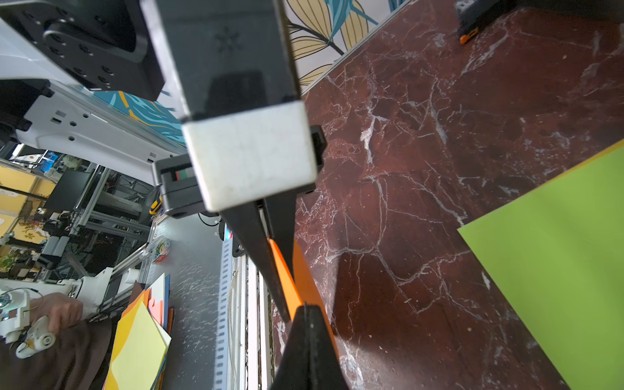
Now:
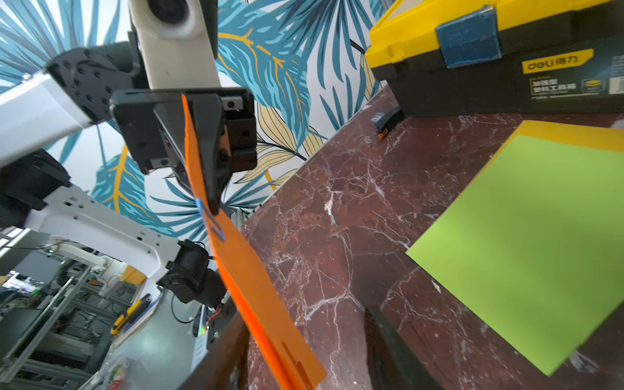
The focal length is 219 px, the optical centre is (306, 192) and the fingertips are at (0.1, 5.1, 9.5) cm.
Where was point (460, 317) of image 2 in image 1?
[505, 323]
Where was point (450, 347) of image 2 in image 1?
[482, 346]
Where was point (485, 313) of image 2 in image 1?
[540, 331]
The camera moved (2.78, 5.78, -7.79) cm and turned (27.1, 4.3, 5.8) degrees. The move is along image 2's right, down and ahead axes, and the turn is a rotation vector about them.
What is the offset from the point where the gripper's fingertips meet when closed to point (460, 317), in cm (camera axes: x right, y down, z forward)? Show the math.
Same point in image 1: (505, 323)
Lens distortion: small
Corrected for the turn = (505, 323) rotated by (-27.1, -4.3, -5.8) degrees = (592, 476)
Shift in y = 476 - 317 = 159 px
Pixels from centre = 476 - 192 = 284 px
Depth = (focal length × move down - pixels from centre × move ahead) / shift = (219 × 5.78 - 284 × (-7.79)) / 159 = (1265.82 - (-2212.36)) / 159 = 3478.18 / 159 = 21.9 cm
Right of the camera ≈ 15.4 cm
Down from the camera ≈ 11.7 cm
Offset = (right, down, depth) - fingertips = (15.4, 11.7, 21.9) - (0.1, 5.1, 9.5) = (15.3, 6.6, 12.4) cm
Between the fingers? no
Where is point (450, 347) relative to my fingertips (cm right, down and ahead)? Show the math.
Same point in image 1: (482, 346)
Lens distortion: small
Corrected for the turn = (482, 346) rotated by (-27.1, -4.3, -5.8) degrees = (587, 536)
Shift in y = 536 - 347 = 189 px
Pixels from centre = 536 - 192 = 344 px
Depth = (focal length × move down - pixels from centre × move ahead) / shift = (219 × 5.78 - 344 × (-7.79)) / 189 = (1265.82 - (-2679.76)) / 189 = 3945.58 / 189 = 20.9 cm
Right of the camera ≈ 13.8 cm
Down from the camera ≈ 13.9 cm
Offset = (right, down, depth) - fingertips = (13.8, 13.9, 20.9) - (0.1, 5.1, 9.5) = (13.7, 8.8, 11.4) cm
Between the fingers? no
